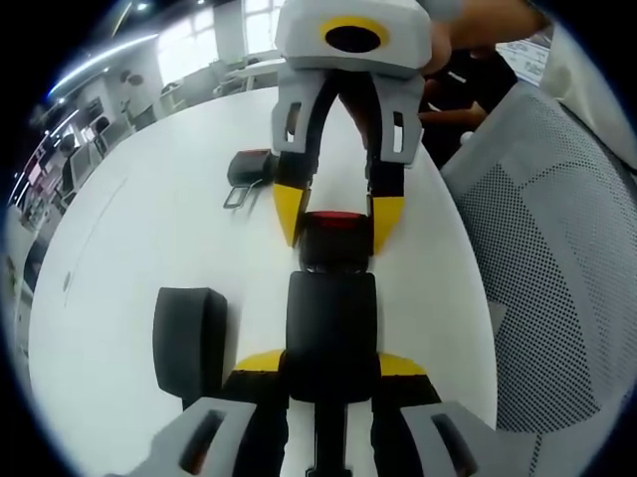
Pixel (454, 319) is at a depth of 0.14 metres.
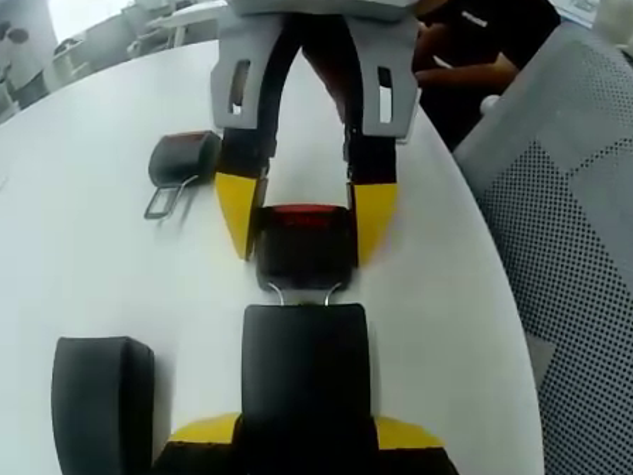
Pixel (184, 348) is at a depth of 0.13 metres.
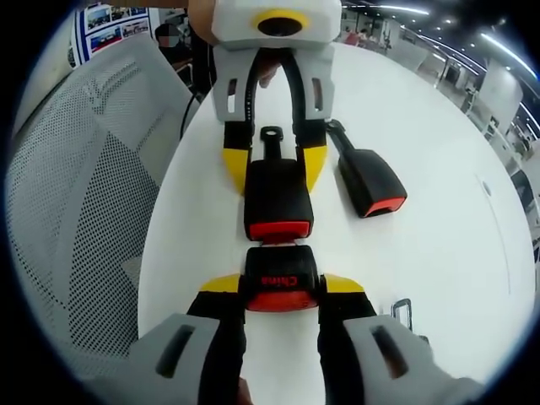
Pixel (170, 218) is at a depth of 0.15 metres.
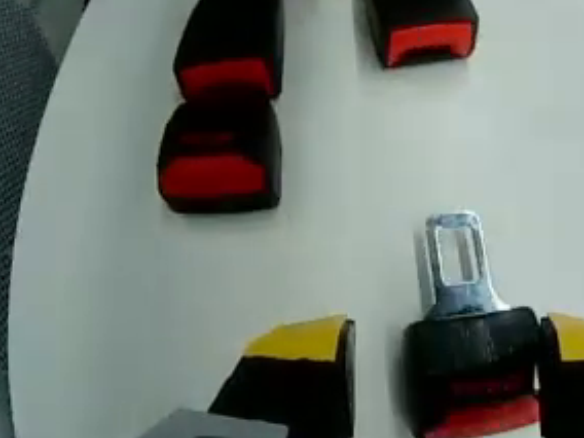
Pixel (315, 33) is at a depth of 0.23 metres.
